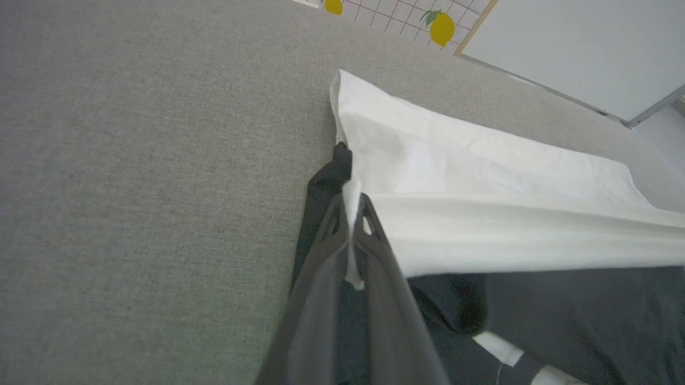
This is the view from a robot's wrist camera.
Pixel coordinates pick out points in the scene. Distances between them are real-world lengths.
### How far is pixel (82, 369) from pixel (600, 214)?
~38cm

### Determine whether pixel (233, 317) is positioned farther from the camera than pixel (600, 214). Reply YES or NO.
NO

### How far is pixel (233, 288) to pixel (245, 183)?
6cm

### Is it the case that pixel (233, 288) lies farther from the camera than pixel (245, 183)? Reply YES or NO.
NO

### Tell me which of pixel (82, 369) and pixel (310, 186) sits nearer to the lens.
It's pixel (82, 369).

